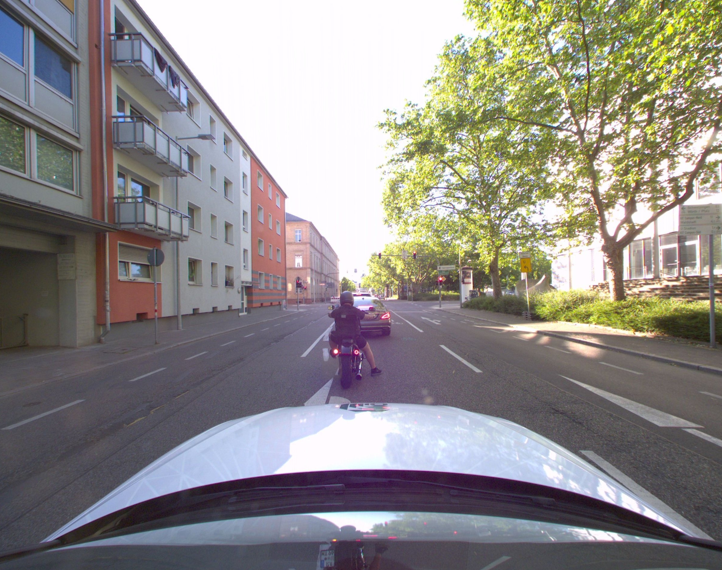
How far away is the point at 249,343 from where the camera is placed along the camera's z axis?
9.78 metres

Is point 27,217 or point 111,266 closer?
point 27,217

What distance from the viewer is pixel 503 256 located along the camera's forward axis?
70.5ft

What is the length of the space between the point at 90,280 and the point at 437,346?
36.0 feet

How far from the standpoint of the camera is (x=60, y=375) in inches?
241

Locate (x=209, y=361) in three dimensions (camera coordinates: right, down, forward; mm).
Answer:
(-3738, 1856, 7139)

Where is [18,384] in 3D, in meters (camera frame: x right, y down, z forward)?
(-6.61, 1.89, 5.56)

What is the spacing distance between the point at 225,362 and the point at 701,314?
12.6 metres

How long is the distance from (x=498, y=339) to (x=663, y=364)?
3.86 metres

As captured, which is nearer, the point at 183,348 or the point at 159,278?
the point at 183,348

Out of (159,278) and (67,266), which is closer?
(67,266)

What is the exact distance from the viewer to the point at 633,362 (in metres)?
6.47

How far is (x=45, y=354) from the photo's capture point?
788 cm

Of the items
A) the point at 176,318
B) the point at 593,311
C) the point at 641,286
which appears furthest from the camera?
the point at 641,286

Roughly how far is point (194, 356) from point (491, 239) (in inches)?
687

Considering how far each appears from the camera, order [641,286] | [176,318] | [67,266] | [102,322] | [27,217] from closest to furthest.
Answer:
[27,217] → [67,266] → [102,322] → [176,318] → [641,286]

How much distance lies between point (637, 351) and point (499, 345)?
3.12m

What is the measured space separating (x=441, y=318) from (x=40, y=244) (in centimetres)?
1721

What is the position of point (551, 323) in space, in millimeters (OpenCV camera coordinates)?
(8429, 1684, 12900)

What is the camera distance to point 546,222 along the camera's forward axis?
18.0 m

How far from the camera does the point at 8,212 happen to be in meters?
6.95

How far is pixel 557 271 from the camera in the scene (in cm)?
3323

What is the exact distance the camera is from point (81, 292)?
353 inches
